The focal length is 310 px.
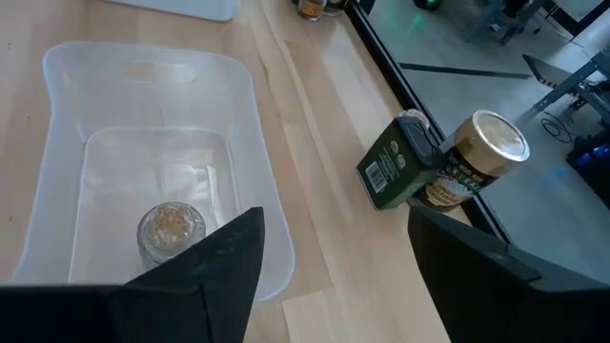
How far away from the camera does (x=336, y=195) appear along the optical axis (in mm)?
317

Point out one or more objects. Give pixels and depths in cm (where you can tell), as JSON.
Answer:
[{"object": "dark packet", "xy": [391, 171], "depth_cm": 29.7}, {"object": "squat round jar", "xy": [171, 229], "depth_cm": 18.3}, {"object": "clear tray", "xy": [66, 77]}]

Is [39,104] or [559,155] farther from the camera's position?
[559,155]

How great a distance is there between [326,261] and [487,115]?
19.4 centimetres

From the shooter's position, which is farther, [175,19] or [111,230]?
[175,19]

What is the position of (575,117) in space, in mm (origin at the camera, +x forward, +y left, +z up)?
(2816, -2469, 483)

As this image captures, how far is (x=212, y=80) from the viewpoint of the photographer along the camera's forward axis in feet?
0.900

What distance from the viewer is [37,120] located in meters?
0.261

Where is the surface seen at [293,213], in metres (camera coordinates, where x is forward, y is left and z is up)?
(0.289, 0.011, -0.040)

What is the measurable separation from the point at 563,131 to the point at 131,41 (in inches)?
129.64

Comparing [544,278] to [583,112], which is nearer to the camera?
[544,278]

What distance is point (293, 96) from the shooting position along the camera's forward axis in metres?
0.382

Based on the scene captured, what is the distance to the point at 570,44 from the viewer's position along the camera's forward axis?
13.316 feet

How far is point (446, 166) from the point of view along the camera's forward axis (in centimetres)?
28.3

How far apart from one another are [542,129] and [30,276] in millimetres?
3152

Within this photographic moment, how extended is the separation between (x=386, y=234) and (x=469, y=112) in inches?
91.92

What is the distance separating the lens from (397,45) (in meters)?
2.554

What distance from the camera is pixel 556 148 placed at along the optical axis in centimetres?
239.5
